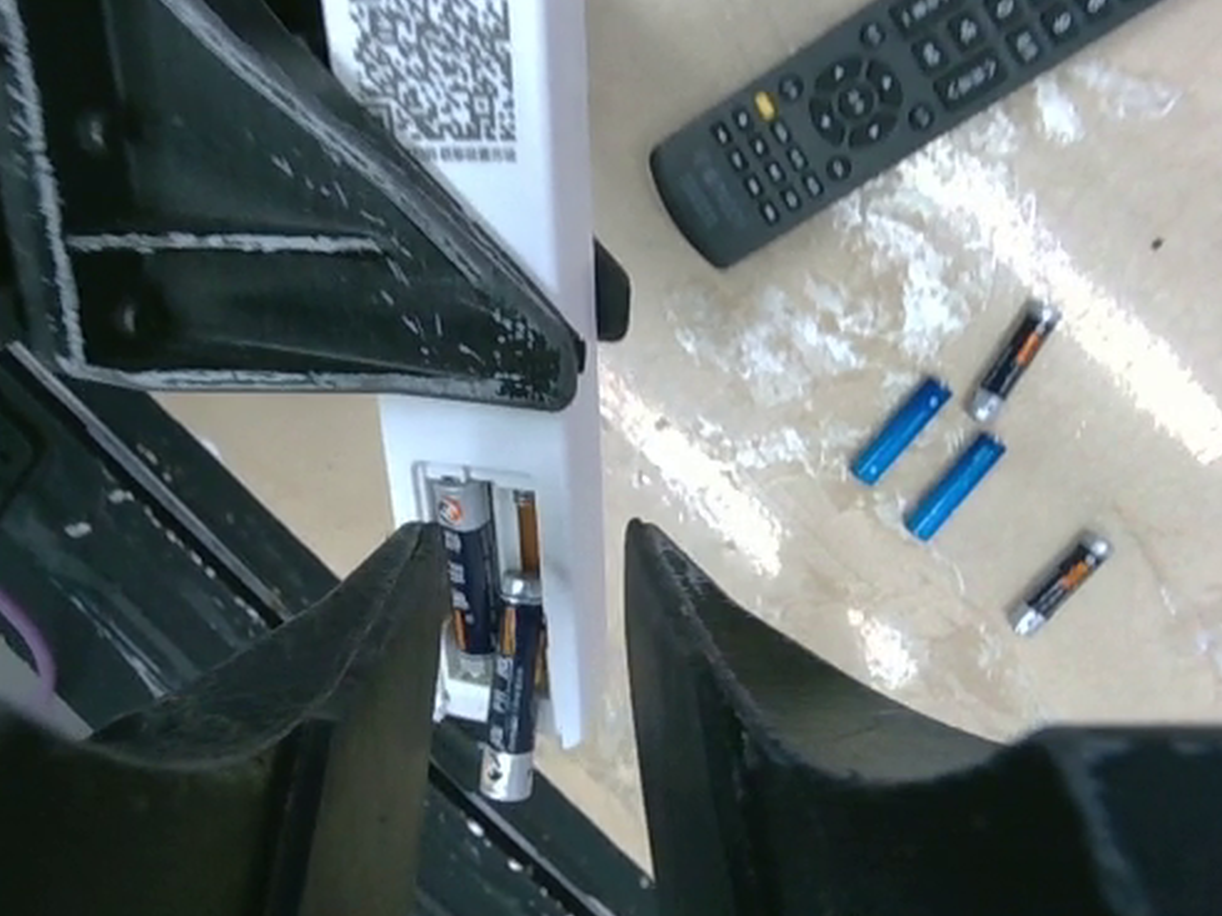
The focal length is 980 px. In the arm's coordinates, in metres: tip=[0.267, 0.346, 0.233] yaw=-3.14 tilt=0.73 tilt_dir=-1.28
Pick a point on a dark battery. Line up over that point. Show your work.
Dark battery: pixel (461, 499)
Going straight down, the gripper lands at: (558, 510)
Offset right in the image ≈ -0.018 m
Offset up in the image ≈ 0.000 m
Image right, in the arm's axes = (cos(yaw), sin(yaw)) = (cos(-3.14), sin(-3.14)) = (-1.000, -0.002)
Image up, in the arm's axes = (-sin(yaw), cos(yaw)) = (0.002, -1.000)
Move = offset right × image right + offset up × image up = -0.018 × (-1.000, -0.002) + 0.000 × (0.002, -1.000) = (0.018, 0.000) m
Goal = tip + move = (0.267, 0.346) + (0.018, 0.000) = (0.285, 0.346) m
Length of the move = √(0.018² + 0.000²) = 0.018 m
Lined up before moving (within 0.02 m)? 0.018 < 0.02, so yes
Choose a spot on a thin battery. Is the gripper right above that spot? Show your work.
Thin battery: pixel (1076, 566)
Going straight down, the gripper lands at: (558, 510)
Offset right in the image ≈ 0.137 m
Offset up in the image ≈ -0.061 m
Image right, in the arm's axes = (cos(yaw), sin(yaw)) = (cos(-3.14), sin(-3.14)) = (-1.000, -0.002)
Image up, in the arm's axes = (-sin(yaw), cos(yaw)) = (0.002, -1.000)
Move = offset right × image right + offset up × image up = 0.137 × (-1.000, -0.002) + (-0.061) × (0.002, -1.000) = (-0.137, 0.061) m
Goal = tip + move = (0.267, 0.346) + (-0.137, 0.061) = (0.130, 0.407) m
Length of the move = √((-0.137)² + 0.061²) = 0.150 m
Lined up (within 0.02 m)? 0.150 ≥ 0.02, so no
